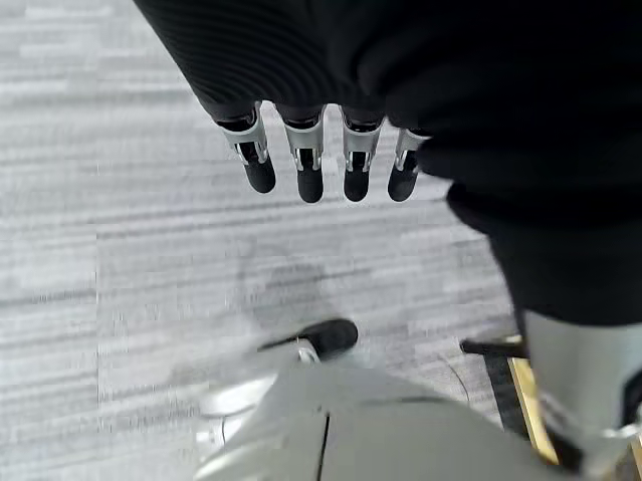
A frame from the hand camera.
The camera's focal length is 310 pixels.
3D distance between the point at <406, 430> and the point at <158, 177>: 63 cm
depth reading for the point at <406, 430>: 10 cm
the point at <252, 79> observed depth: 8 cm
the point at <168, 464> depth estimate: 48 cm
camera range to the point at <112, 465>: 47 cm
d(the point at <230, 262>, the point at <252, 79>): 52 cm
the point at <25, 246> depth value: 54 cm
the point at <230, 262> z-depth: 57 cm
